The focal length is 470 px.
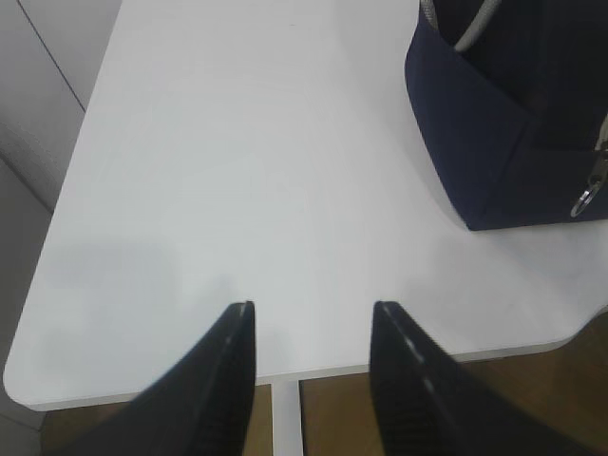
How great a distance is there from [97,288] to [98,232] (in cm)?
5.2

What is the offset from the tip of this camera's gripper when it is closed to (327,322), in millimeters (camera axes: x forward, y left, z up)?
(187, -12, -37)

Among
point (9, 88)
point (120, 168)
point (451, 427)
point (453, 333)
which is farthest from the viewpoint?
point (9, 88)

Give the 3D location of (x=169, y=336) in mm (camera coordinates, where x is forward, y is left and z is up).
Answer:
(305, 87, -81)

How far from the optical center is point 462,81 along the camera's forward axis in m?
0.311

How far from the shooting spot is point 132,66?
51.2 cm

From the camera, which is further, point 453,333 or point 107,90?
point 107,90

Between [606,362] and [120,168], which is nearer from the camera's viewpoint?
[120,168]

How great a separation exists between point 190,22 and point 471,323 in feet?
1.544

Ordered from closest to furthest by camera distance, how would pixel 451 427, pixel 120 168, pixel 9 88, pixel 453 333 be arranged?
pixel 451 427 → pixel 453 333 → pixel 120 168 → pixel 9 88

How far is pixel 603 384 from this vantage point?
1121 millimetres

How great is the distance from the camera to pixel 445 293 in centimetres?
31.7

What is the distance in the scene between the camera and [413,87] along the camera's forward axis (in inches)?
16.13

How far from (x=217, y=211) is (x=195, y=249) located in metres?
0.038

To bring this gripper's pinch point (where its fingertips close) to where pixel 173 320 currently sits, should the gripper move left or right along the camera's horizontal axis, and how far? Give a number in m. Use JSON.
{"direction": "left", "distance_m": 0.090}

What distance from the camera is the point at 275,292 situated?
1.060 ft

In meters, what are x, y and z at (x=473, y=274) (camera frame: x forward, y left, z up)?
(0.326, -0.118, -0.043)

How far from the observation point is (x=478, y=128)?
306mm

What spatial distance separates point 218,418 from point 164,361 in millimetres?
235

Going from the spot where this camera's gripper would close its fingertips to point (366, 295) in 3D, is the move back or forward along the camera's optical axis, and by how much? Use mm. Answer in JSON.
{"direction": "forward", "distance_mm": 198}

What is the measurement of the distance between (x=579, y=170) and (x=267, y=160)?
23.4 cm

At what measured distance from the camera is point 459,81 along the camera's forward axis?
1.036ft

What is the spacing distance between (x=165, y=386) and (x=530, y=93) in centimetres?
25.1

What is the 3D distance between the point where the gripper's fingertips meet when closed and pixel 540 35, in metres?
0.210

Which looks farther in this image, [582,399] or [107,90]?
[582,399]

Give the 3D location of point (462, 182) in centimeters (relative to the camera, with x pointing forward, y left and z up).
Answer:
(33.9, -11.4, 2.1)

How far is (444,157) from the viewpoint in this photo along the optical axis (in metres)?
0.363
